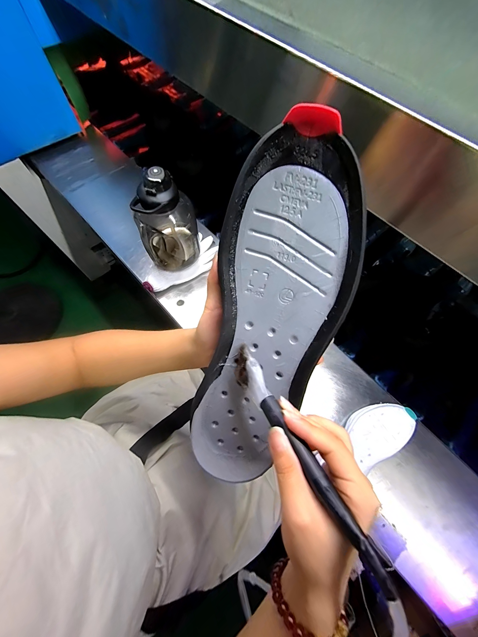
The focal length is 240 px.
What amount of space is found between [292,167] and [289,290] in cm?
9.9

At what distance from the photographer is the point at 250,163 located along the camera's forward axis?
0.610ft

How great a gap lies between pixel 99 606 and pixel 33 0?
1.070 meters

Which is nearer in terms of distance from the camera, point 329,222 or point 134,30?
point 329,222

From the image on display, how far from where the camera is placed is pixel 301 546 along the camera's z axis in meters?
0.155

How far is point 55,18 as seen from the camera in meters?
0.593

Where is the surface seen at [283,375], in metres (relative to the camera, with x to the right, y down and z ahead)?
(0.044, 0.056, 0.240)

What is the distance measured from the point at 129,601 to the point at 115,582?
29mm

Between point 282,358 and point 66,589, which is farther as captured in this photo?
point 282,358

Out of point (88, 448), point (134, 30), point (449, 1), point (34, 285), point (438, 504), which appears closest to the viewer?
point (88, 448)

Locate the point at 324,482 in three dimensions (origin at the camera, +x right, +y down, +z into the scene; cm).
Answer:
(5.8, 11.1, 16.4)

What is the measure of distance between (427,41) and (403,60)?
0.212ft

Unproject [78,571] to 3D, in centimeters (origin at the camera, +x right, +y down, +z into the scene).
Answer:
(-10.3, 16.3, 15.6)

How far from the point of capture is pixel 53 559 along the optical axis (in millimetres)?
145

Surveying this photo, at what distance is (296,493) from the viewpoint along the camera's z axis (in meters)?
0.164

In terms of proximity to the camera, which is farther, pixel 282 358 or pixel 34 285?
pixel 34 285

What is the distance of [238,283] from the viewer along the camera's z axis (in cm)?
22.9

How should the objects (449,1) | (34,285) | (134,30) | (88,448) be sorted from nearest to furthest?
(88,448), (449,1), (134,30), (34,285)

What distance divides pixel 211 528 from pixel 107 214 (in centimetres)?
77.4

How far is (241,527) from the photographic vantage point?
0.400 m

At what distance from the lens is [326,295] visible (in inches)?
8.60

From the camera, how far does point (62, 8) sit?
22.40 inches

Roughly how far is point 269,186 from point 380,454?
0.504 meters
